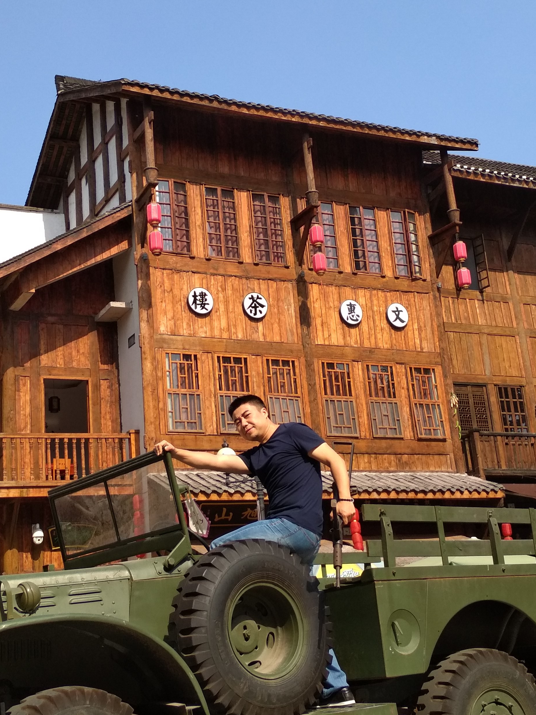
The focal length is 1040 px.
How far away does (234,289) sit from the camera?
2135cm

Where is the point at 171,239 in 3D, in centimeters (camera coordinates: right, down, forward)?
(-194, -238, 2094)

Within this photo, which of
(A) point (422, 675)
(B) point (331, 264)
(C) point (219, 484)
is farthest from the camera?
(B) point (331, 264)

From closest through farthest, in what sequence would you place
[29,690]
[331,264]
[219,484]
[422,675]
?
[29,690], [422,675], [219,484], [331,264]

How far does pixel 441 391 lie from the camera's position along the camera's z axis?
23.2 metres

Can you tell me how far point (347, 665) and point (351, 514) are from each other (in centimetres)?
106

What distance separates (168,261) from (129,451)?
384 cm

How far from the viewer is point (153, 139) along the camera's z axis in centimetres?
2091

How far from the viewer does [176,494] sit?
21.2ft

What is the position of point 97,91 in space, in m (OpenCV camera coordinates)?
(-3.40, -5.31, 20.71)

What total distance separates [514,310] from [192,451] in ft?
65.1

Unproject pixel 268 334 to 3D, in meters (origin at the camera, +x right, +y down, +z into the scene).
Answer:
(0.01, -0.47, 21.47)

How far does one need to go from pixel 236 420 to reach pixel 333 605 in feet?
4.51

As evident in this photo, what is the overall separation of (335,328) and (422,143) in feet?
15.7

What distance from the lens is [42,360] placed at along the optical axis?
20653 millimetres

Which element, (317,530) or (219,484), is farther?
(219,484)

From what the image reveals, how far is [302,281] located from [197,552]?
1590 cm

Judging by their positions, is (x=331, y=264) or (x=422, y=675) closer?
(x=422, y=675)

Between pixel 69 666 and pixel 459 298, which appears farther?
pixel 459 298

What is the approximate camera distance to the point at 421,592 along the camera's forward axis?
6804 mm

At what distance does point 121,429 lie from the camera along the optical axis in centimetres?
2095

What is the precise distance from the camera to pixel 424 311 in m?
23.6

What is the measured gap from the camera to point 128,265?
2084 cm
